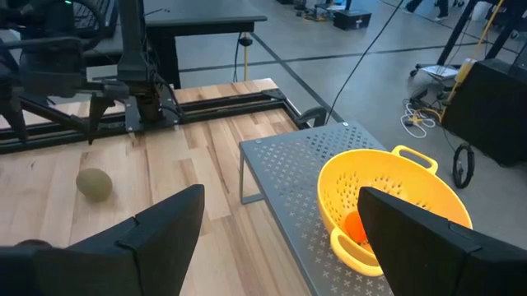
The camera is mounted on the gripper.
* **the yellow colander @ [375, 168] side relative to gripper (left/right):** Right.
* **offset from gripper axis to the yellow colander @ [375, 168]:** 0.135 m right; 0.085 m down.
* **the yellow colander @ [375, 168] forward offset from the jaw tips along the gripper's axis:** 0.214 m.
